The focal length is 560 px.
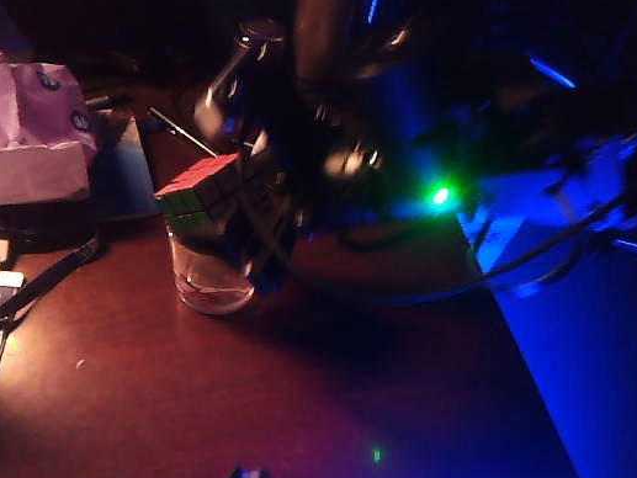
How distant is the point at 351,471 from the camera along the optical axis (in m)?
0.431

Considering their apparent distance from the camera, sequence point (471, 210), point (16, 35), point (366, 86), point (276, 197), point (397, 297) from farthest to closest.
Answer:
1. point (16, 35)
2. point (397, 297)
3. point (276, 197)
4. point (471, 210)
5. point (366, 86)

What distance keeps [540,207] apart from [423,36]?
0.356 feet

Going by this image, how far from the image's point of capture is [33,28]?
67.3cm

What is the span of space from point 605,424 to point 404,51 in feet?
4.447

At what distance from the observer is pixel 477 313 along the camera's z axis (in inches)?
21.31

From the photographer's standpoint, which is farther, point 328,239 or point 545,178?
point 328,239

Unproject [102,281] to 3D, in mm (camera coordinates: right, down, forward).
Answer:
(-194, 38, 500)

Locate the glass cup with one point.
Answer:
(207, 275)

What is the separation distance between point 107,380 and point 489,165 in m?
0.334

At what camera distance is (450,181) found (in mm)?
313

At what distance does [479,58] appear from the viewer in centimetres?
29.5

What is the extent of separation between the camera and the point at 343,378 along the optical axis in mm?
478

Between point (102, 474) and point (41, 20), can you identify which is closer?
point (102, 474)

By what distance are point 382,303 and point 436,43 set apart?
0.292m

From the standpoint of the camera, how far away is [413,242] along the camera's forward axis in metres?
0.586

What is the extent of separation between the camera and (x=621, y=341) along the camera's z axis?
1505mm

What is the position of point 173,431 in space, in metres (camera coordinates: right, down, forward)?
(-0.113, 0.150, 0.428)
